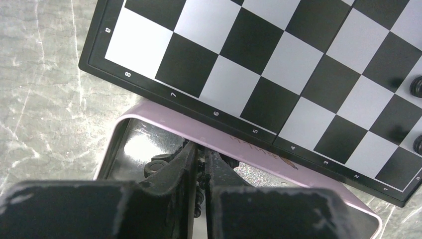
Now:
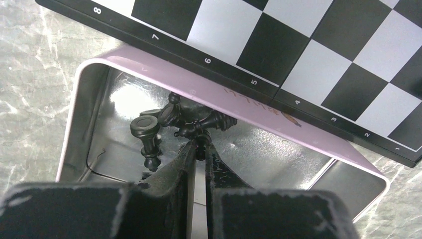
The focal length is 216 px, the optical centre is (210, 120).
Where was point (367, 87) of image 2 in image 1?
[351, 135]
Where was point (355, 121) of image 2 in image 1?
[344, 164]
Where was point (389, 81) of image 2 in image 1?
[368, 130]
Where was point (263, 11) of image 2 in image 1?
[261, 75]
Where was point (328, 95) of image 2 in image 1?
[318, 142]
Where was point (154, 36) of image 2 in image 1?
[172, 94]
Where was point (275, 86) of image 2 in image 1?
[273, 134]
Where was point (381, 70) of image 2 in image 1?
[360, 121]
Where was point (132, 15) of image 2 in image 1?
[155, 78]
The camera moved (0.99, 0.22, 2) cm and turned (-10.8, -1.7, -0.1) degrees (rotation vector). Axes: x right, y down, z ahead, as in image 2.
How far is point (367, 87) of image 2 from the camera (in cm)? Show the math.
Match in image 1: (351, 135)
Lens distortion: small
Corrected for the turn = (351, 135) rotated by (10.8, 1.7, 0.1) degrees = (361, 94)
Disparity in y = 94 - 87 = 7 px, too small to triangulate
Depth ~ 13.9 cm
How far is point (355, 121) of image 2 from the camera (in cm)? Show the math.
Match in image 1: (344, 164)
Lens distortion: small
Corrected for the turn = (344, 164) rotated by (10.8, 1.7, 0.1) degrees = (350, 123)
Disparity in x = 350 - 355 = -5 px, too small to triangulate
Depth ~ 15.1 cm
